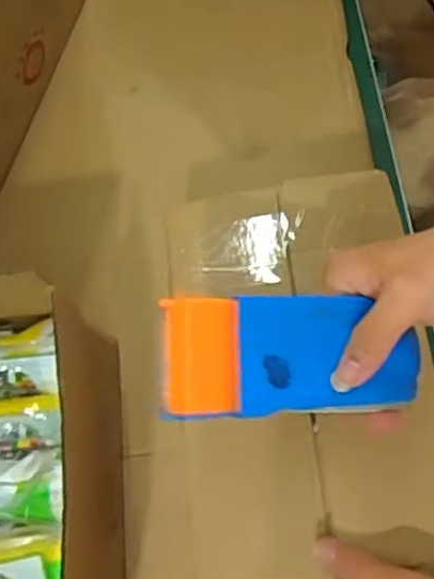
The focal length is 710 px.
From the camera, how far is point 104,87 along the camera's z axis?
67.8 cm

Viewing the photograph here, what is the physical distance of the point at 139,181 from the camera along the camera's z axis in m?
0.668

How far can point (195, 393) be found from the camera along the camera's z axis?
1.195 feet

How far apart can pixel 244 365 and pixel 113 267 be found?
0.306 meters

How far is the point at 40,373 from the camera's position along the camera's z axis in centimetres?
51.5

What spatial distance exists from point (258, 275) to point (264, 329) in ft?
0.484

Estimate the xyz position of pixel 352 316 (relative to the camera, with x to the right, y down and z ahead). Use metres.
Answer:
(0.073, 0.012, 0.384)

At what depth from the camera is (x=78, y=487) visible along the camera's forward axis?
48.9 centimetres

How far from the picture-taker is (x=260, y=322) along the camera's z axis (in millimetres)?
374

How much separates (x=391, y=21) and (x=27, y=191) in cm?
94.5

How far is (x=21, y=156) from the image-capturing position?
0.671 metres

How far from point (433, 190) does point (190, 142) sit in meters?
0.472

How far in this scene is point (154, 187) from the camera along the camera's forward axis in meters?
0.668

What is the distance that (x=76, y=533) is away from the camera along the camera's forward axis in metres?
0.492

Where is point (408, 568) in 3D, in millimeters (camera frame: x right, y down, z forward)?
(118, 164, 466)

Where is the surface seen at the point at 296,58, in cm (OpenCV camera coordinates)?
(8.0, -23.3, 68.2)

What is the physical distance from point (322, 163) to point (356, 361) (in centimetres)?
32.9

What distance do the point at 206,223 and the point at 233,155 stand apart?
0.167 meters
